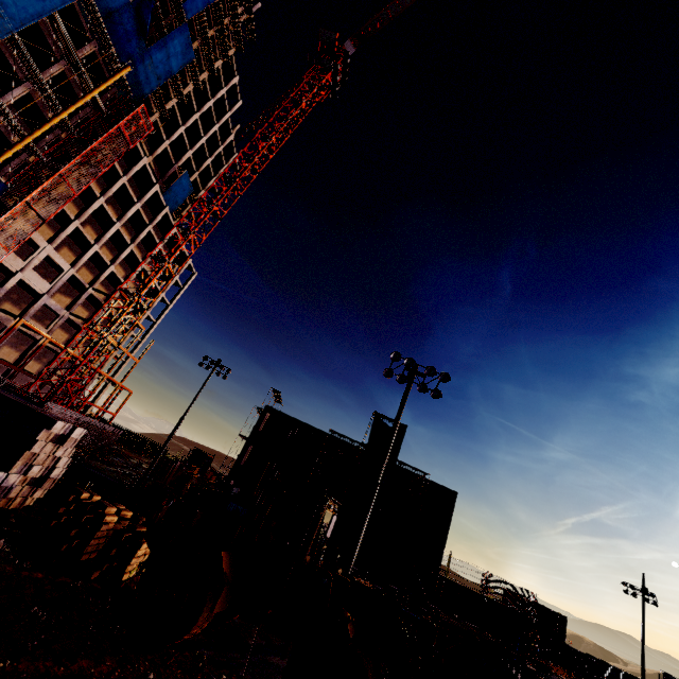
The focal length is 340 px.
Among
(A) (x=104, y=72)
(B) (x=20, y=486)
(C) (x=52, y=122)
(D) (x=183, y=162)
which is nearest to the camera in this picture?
(B) (x=20, y=486)

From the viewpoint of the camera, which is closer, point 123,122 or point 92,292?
point 123,122

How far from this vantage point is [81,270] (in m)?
45.4

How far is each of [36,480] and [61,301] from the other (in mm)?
42496

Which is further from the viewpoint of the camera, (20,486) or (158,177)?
(158,177)

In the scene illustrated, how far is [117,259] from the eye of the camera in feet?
148

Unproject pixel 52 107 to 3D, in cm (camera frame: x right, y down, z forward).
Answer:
(-2565, -2072, 3034)

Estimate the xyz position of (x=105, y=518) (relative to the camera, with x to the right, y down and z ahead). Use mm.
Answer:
(-7041, 5381, 10219)

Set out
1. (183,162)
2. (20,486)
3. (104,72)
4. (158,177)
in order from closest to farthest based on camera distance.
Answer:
(20,486)
(104,72)
(158,177)
(183,162)

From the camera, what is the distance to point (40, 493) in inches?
493

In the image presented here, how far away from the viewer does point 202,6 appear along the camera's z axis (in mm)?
44094

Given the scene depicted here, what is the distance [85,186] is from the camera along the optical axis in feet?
111

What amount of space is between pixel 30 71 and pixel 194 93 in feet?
109

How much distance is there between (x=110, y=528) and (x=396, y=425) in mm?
10738

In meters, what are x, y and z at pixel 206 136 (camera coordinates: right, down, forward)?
(-22.55, -34.41, 57.50)

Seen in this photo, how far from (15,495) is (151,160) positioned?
2034 inches

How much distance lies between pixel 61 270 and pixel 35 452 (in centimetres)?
3947

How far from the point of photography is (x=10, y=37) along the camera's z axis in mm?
25719

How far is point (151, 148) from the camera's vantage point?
52.5m

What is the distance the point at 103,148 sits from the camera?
37.0 metres

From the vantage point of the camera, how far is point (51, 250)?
36375 millimetres

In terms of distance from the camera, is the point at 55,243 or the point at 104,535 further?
the point at 55,243

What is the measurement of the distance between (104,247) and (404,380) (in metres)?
50.3
